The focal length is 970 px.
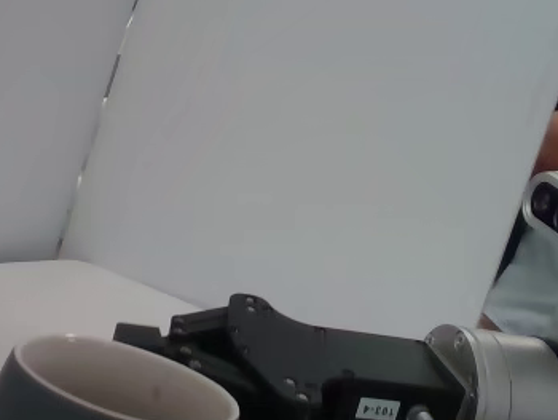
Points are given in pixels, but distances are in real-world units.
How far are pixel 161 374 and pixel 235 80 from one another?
1.924 feet

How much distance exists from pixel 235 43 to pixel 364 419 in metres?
0.548

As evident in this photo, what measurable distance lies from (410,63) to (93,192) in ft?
1.090

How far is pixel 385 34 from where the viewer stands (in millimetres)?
861

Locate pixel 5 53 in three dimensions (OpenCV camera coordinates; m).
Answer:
(-0.216, -0.124, 0.757)

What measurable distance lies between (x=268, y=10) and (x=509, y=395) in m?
0.547

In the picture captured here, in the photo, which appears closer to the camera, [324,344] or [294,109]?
[324,344]

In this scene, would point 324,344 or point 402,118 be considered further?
point 402,118

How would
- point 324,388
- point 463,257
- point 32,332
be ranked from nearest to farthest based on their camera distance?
point 324,388 → point 32,332 → point 463,257

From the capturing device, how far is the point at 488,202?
836mm

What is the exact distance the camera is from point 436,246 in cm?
84.8

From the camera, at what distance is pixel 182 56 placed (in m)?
0.922

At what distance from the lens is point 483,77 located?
0.836 meters

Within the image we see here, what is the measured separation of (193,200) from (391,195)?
0.620 ft

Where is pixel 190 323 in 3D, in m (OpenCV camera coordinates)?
(-0.038, 0.049, 0.422)

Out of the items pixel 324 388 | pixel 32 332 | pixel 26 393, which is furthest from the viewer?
pixel 32 332

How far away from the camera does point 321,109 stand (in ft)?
2.888

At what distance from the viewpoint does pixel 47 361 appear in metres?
0.327

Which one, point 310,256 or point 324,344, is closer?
point 324,344

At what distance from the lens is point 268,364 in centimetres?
40.4

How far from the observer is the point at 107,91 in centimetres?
93.3

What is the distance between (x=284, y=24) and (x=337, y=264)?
22.5 centimetres

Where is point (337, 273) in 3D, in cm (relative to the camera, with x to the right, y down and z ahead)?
(5.2, 5.7, 87.5)
